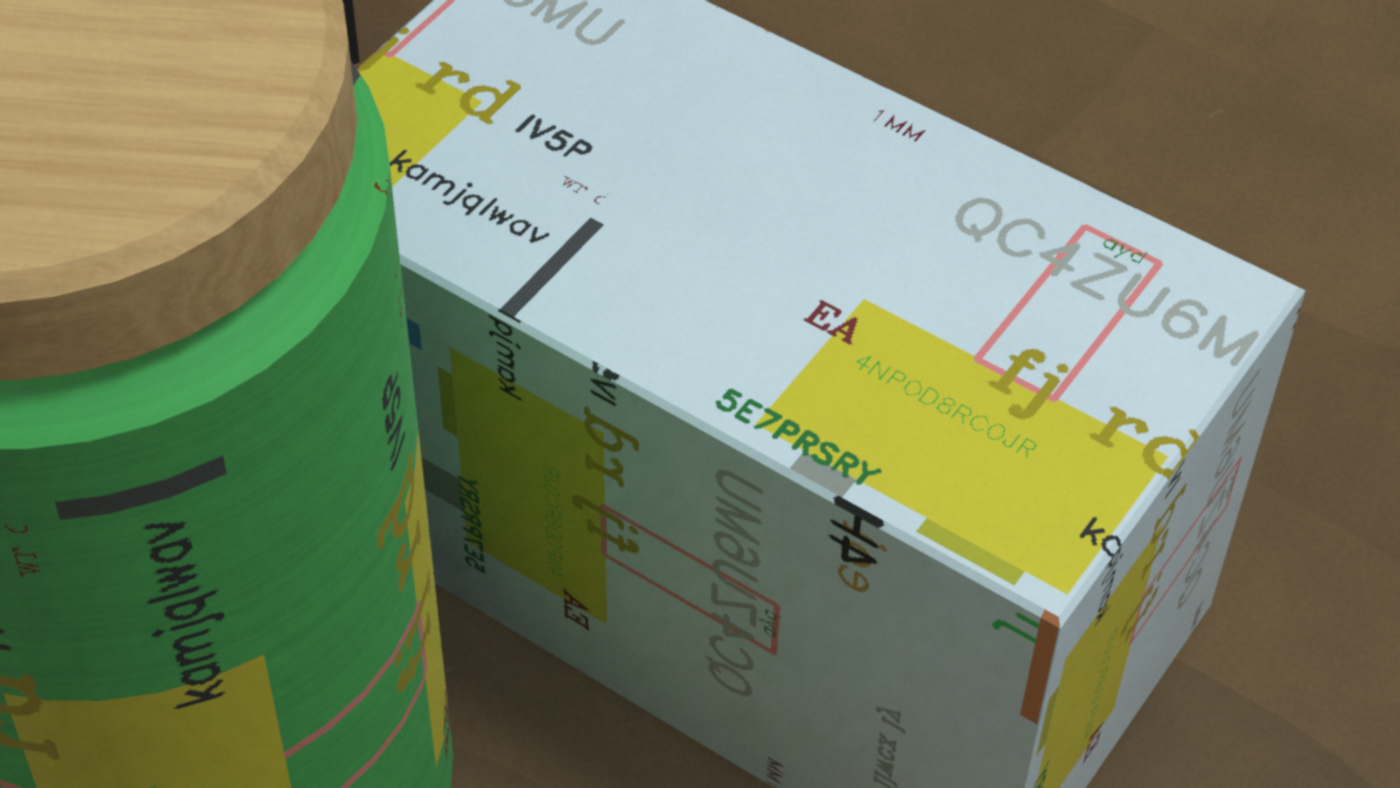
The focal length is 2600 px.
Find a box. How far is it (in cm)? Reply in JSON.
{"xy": [807, 395], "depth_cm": 32.2}
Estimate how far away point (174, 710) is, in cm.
28.9
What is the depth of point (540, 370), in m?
0.332
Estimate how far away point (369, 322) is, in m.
0.272
